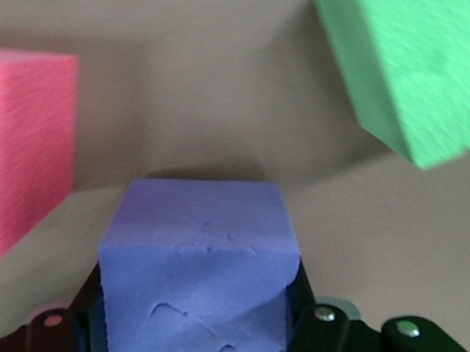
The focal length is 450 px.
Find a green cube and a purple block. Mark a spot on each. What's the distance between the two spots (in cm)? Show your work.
Green cube: pixel (461, 29), depth ≈ 11.9 cm
Purple block: pixel (199, 255), depth ≈ 12.6 cm
Offset in the image plane ≈ 9.5 cm
Depth offset = 12.6 - 11.9 = 0.7 cm
Distance = √(offset in the image plane² + depth offset²) = √(9.5² + 0.7²) = 9.5 cm
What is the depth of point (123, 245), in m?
0.125
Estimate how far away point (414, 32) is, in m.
0.119
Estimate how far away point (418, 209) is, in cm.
19.0
